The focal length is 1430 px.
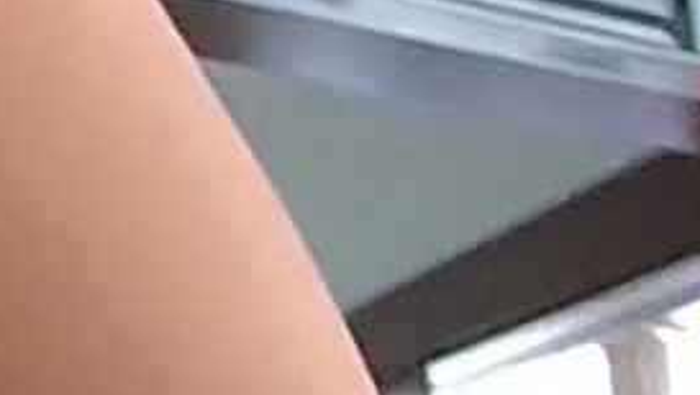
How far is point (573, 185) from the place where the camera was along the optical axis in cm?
101.9

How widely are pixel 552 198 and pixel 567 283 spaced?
0.062 meters

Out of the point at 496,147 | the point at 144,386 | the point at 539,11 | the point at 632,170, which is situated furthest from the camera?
the point at 496,147

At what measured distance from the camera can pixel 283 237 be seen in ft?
0.659

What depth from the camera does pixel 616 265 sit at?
1.012 metres

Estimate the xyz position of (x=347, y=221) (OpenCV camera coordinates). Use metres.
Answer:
(-0.002, 0.020, 1.195)

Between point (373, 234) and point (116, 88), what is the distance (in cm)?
97.7

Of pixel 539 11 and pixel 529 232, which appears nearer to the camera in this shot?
pixel 539 11

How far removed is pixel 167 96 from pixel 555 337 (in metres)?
0.890

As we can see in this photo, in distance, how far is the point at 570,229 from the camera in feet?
3.418

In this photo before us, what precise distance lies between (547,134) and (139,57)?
0.865 meters

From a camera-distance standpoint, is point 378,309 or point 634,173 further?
point 378,309

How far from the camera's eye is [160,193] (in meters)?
0.198

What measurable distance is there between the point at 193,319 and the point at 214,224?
1.3 cm

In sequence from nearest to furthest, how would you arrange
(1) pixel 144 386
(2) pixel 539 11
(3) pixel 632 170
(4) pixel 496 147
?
(1) pixel 144 386 < (2) pixel 539 11 < (3) pixel 632 170 < (4) pixel 496 147

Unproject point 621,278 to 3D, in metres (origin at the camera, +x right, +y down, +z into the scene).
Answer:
(0.185, 0.055, 1.000)

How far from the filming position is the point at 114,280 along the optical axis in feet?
0.642

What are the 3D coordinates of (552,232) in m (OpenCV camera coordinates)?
(0.146, 0.025, 1.049)

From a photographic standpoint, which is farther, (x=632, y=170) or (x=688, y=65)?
(x=632, y=170)

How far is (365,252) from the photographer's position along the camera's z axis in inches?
46.52

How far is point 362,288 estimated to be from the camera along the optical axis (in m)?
1.180

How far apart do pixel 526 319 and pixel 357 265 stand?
16.8 centimetres

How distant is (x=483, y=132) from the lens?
1.101 m
